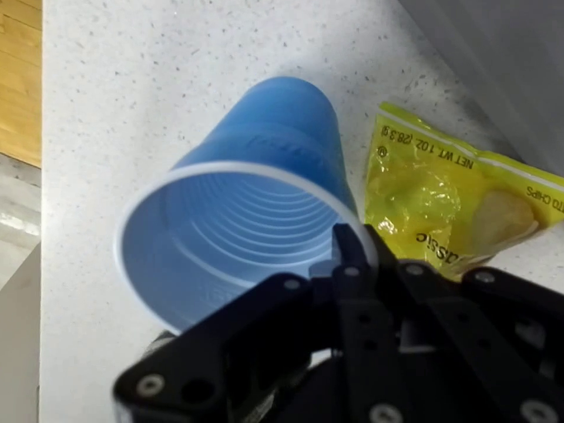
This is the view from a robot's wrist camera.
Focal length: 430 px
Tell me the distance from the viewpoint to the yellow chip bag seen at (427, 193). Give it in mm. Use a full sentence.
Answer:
Judging by eye, the yellow chip bag seen at (427, 193) is 241 mm from the camera.
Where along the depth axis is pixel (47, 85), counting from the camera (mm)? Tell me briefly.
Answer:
The z-distance from the camera to pixel (47, 85) is 278 mm.
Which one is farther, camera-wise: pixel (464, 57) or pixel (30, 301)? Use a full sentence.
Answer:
As for pixel (464, 57) and pixel (30, 301), the farther away is pixel (30, 301).
